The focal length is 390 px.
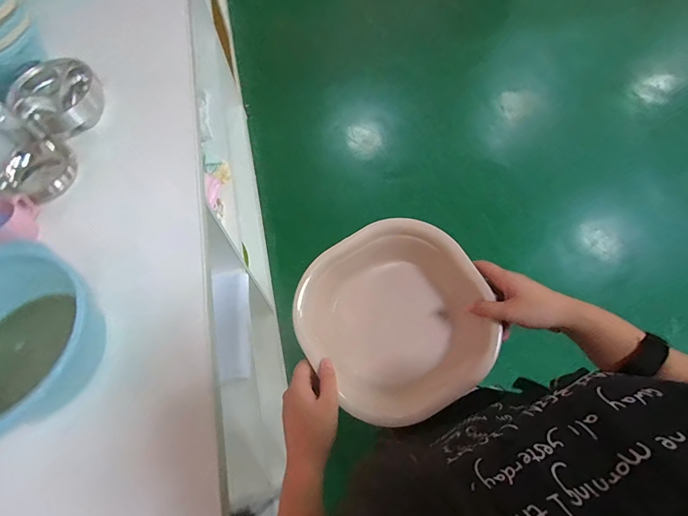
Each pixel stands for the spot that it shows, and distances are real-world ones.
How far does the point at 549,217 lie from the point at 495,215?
0.949ft

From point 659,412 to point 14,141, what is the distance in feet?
3.776

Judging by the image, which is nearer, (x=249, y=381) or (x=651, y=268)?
(x=249, y=381)

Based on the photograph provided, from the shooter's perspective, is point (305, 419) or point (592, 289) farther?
point (592, 289)

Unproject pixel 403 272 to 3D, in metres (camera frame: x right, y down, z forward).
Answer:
(0.092, 0.023, 0.592)

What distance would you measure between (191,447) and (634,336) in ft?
1.953

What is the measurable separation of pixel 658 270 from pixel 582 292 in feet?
1.175

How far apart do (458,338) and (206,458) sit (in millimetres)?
406

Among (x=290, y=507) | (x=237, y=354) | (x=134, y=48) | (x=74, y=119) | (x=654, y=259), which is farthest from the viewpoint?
(x=654, y=259)

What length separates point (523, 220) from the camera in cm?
202.0

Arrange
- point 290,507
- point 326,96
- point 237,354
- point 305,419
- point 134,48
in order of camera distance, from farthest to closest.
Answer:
point 326,96 > point 134,48 > point 237,354 > point 305,419 > point 290,507

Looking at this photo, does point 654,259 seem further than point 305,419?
Yes

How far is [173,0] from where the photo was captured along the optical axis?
1.329m

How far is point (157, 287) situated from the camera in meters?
0.978

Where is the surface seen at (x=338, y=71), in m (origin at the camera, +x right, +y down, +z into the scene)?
(-0.037, -1.242, 2.569)

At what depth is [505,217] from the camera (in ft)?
6.681

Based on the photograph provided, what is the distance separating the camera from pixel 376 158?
2208 millimetres

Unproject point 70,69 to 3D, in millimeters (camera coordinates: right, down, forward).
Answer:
(-636, -438, 908)

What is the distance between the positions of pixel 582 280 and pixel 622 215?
0.387 m

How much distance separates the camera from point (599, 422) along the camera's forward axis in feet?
0.812

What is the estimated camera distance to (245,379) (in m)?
1.052

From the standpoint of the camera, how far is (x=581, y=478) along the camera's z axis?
0.736 ft

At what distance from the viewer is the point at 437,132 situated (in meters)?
2.197
